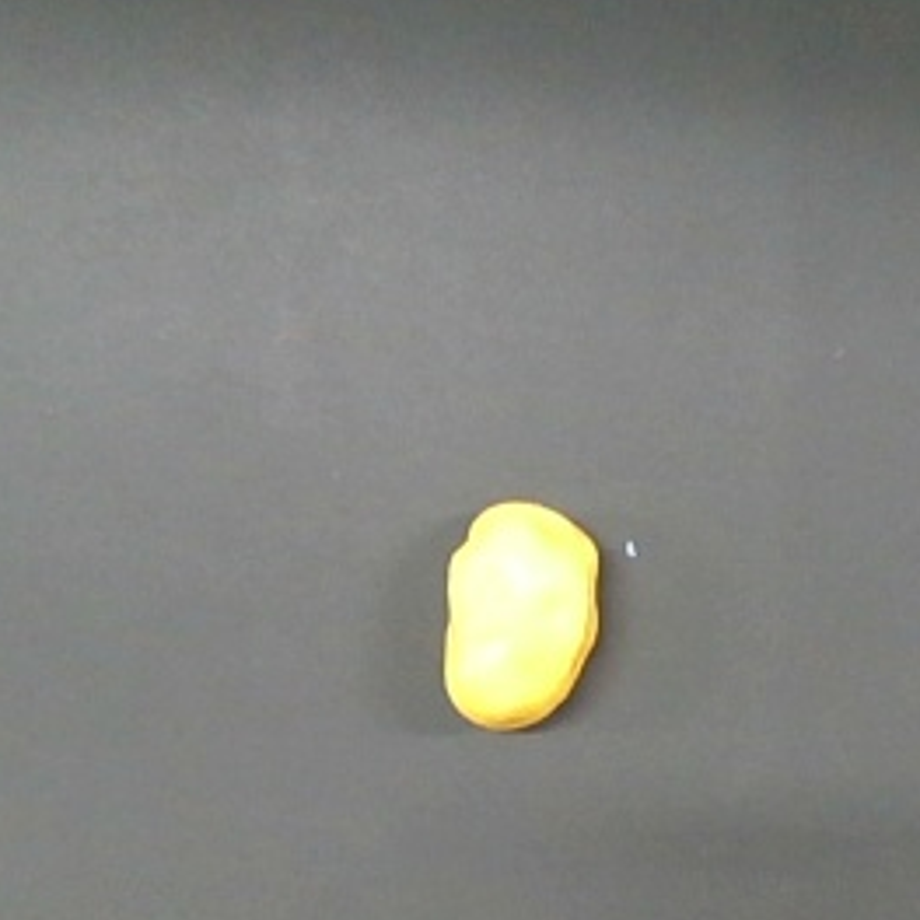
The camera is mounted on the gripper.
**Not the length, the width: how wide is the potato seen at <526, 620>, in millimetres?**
64 millimetres

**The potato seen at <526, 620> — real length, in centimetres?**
9.3 centimetres

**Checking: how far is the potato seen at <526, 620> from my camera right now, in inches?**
21.3 inches

